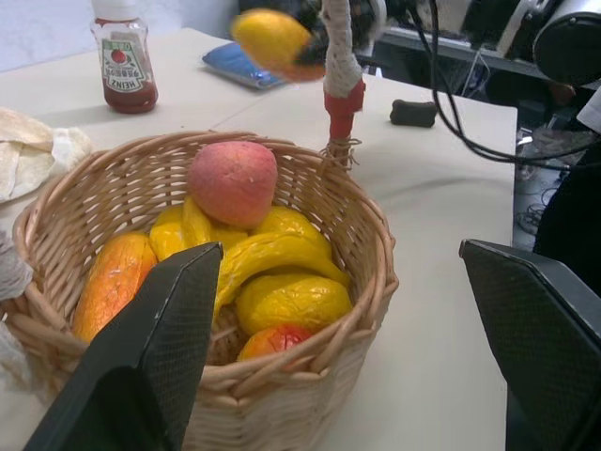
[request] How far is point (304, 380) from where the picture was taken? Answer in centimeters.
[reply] Around 13.9 centimeters.
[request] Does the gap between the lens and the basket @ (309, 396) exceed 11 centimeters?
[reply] yes
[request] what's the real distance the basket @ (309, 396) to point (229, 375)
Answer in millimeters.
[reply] About 41 millimeters.
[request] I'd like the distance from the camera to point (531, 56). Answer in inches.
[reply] Point (531, 56) sits about 12.3 inches away.
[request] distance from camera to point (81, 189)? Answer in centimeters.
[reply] 21.4 centimeters from the camera.
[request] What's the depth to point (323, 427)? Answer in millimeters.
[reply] The camera is 204 millimeters from point (323, 427).
